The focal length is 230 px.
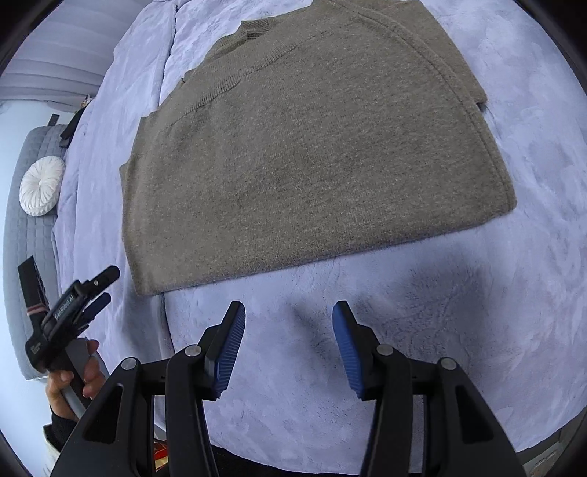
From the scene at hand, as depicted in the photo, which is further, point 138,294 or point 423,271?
point 138,294

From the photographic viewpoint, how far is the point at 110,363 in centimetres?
34.3

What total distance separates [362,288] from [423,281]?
4.1 centimetres

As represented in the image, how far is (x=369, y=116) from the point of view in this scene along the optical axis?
4.96 inches

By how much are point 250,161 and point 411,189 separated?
0.12 metres

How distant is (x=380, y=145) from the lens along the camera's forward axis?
125 mm

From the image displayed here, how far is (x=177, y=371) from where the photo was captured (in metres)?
0.06

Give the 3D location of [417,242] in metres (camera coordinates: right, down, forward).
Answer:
(0.082, -0.006, 0.125)

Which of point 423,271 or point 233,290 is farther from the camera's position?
point 233,290

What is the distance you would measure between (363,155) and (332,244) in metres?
0.06

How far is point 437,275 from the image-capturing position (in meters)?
0.12

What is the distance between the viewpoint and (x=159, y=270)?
245 millimetres

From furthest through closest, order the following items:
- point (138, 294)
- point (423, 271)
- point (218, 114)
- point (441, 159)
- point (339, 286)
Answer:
point (138, 294)
point (218, 114)
point (339, 286)
point (423, 271)
point (441, 159)

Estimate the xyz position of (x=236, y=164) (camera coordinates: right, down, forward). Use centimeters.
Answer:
(-4.3, -7.6, 18.3)

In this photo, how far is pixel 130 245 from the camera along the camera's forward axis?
274mm

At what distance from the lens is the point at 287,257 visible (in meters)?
0.16

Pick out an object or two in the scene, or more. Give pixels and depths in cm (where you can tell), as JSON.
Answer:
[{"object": "sweater", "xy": [316, 147], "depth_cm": 14.7}, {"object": "round white cushion", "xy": [41, 185]}]

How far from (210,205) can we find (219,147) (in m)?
0.06
